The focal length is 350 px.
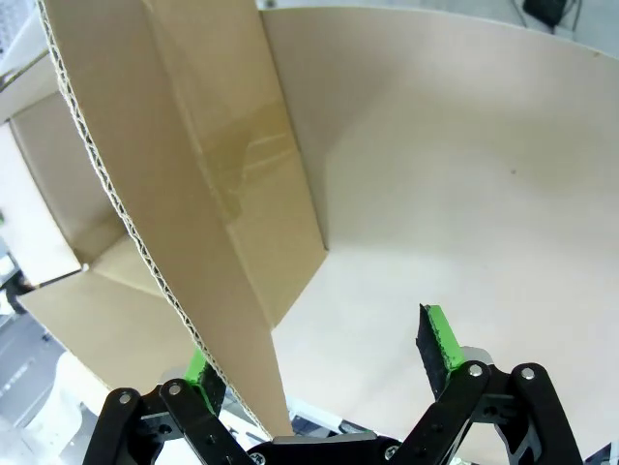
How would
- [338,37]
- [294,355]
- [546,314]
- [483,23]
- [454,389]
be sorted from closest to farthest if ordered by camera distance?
1. [454,389]
2. [483,23]
3. [338,37]
4. [546,314]
5. [294,355]

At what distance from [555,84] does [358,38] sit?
13.1 cm

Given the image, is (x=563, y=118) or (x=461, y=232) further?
(x=461, y=232)

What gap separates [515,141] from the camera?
195 mm

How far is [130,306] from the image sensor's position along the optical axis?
0.330m

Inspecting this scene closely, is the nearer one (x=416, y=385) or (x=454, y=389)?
(x=454, y=389)

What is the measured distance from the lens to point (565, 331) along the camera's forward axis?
0.820 feet

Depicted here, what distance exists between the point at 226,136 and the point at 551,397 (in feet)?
0.637

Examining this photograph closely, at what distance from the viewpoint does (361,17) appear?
0.646 ft

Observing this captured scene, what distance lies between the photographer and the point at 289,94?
10.10 inches

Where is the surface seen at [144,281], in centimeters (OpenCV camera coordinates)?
(-19.0, 4.8, 37.6)

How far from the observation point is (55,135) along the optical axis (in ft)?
1.273

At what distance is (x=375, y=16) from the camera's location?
19.2 centimetres

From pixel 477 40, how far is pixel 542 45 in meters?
0.041

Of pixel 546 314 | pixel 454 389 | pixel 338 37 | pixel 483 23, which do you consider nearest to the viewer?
pixel 454 389

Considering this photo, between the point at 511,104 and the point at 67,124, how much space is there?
526mm

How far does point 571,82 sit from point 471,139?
8.1 cm

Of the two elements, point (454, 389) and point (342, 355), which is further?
point (342, 355)

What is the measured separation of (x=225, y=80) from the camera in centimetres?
18.7

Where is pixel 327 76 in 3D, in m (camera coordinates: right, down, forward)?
(0.013, -0.117, 0.234)

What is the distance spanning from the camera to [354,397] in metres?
0.491

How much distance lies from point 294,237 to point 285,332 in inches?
8.82

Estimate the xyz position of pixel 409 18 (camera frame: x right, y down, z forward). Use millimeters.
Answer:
(63, -137, 183)
